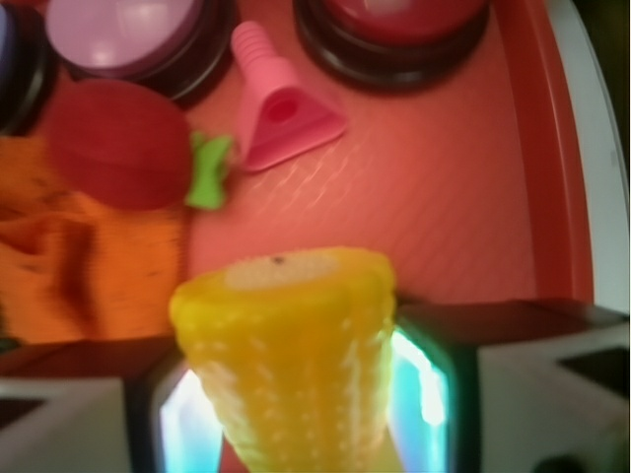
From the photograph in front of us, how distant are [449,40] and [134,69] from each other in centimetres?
12.1

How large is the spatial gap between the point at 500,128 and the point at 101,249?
18.3 cm

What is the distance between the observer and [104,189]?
0.11 metres

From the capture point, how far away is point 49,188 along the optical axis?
0.13m

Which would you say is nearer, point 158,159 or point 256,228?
point 158,159

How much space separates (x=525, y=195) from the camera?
14.2cm

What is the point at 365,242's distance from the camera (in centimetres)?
14.6

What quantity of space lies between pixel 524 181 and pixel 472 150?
0.03 metres

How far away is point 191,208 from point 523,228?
15.1cm

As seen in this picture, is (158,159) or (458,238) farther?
(458,238)

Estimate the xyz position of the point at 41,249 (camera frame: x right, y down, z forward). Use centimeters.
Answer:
(-10.3, 0.3, 12.3)

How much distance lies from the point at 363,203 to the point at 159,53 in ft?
0.33

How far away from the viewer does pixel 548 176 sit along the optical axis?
0.13 meters

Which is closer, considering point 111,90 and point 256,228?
point 111,90

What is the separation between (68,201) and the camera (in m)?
0.13

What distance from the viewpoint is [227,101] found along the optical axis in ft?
0.48

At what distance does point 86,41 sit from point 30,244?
82 millimetres

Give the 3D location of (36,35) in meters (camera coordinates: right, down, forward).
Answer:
(-0.126, -0.099, 0.138)

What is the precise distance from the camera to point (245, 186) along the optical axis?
14.7 centimetres

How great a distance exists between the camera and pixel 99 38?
0.12 meters

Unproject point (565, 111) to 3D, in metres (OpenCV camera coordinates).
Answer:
(0.110, -0.053, 0.124)
